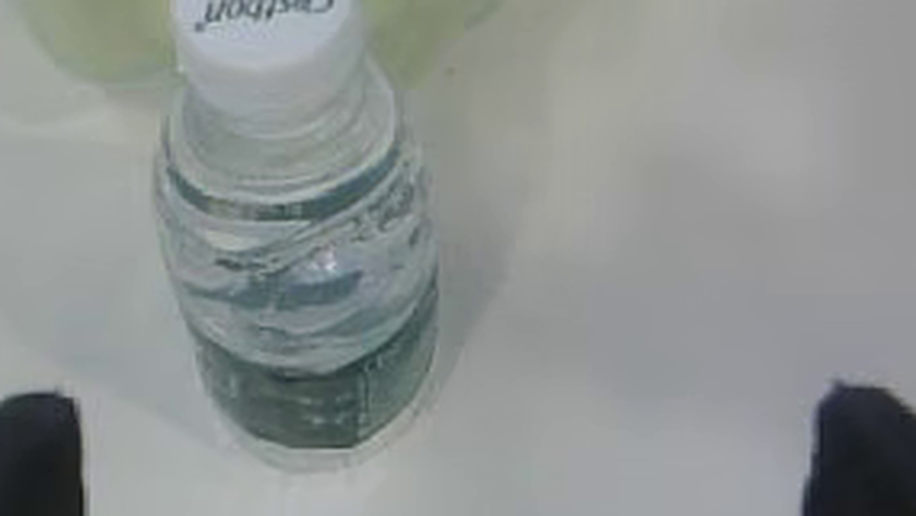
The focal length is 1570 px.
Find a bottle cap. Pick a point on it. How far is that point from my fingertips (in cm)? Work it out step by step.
Where the fingertips would meet: at (446, 501), depth ≈ 12.0 cm
Bottle cap: at (267, 20), depth ≈ 26.0 cm
Forward = object depth − fingertip depth = 26.0 − 12.0 = 14.0 cm
Right of the fingertips ≈ -2.7 cm
Down from the fingertips ≈ -4.3 cm
Straight-line distance = √(forward² + right² + down²) = √(14.0² + (-2.7)² + (-4.3)²) = 14.9 cm
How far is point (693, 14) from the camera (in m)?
0.474
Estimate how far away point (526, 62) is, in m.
0.465
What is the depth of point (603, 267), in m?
0.431
